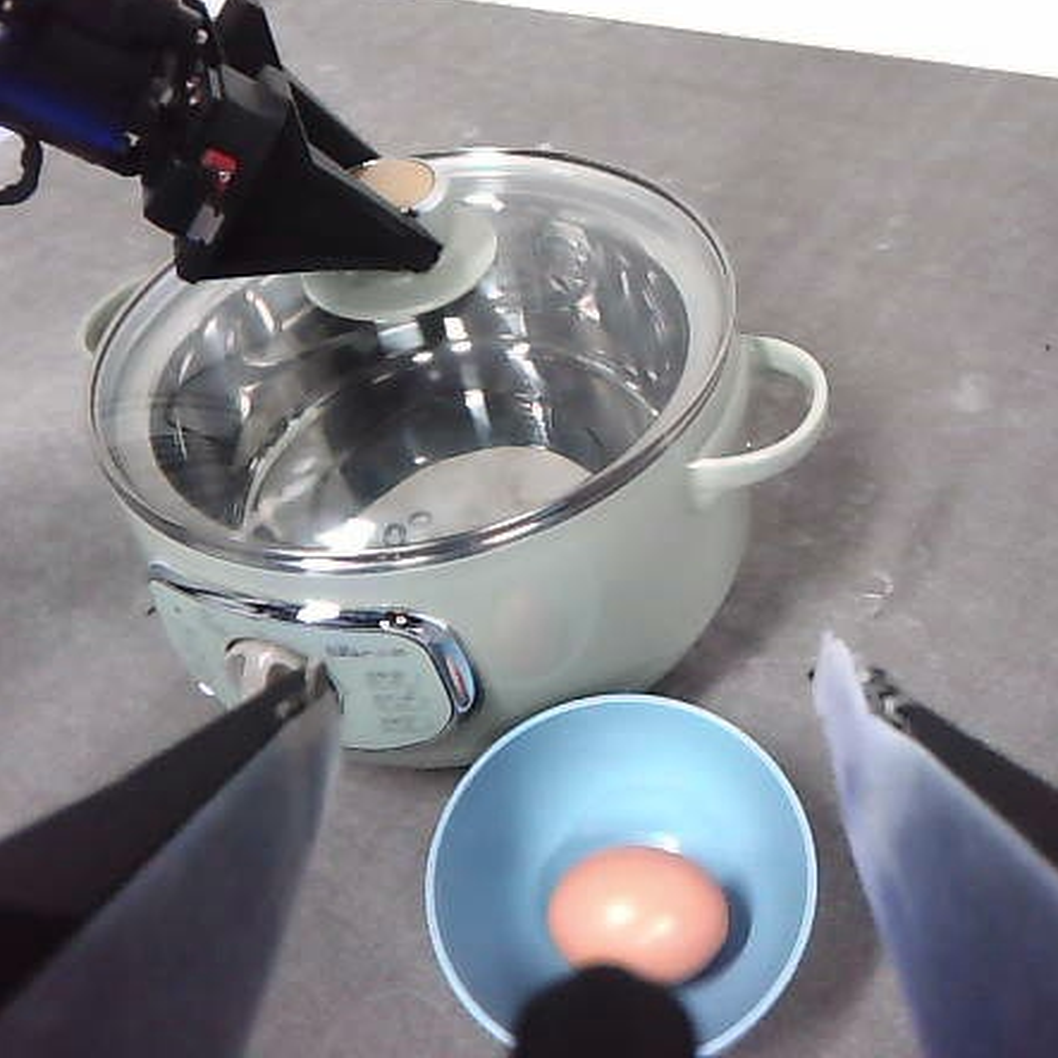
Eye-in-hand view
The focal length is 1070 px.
distance from camera to the plate: 0.36 meters
the smooth brownish egg max extent: 0.06 meters
